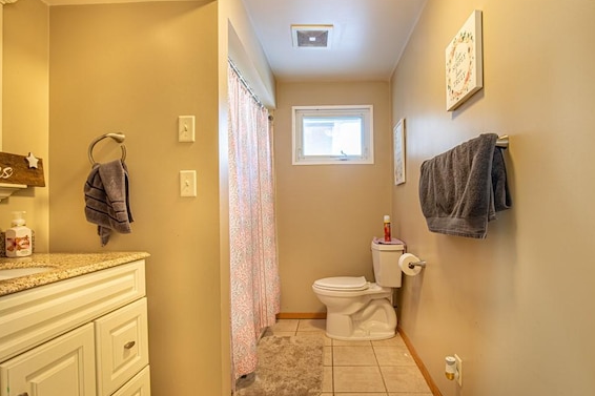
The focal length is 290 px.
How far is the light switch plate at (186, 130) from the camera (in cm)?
133.8
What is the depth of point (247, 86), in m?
1.987
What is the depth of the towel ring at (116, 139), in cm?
132.1
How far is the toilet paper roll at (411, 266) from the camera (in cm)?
178.6
